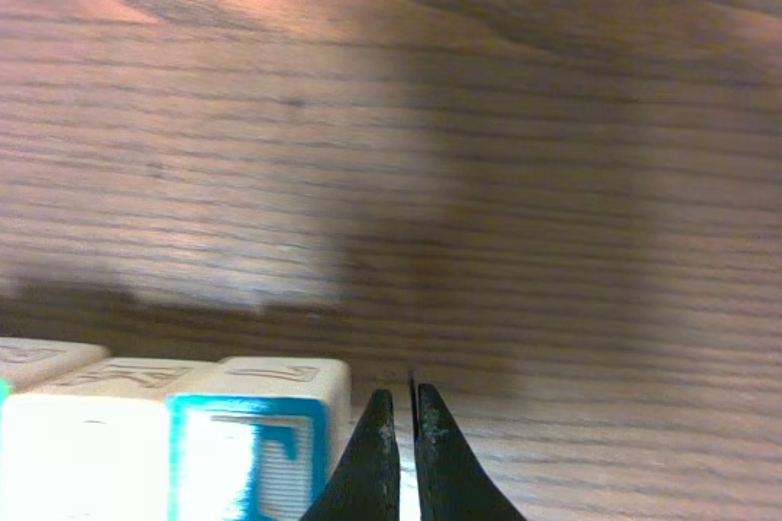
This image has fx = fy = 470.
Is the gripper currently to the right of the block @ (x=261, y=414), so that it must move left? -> Yes.
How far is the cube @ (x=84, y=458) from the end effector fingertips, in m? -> Around 0.058 m.
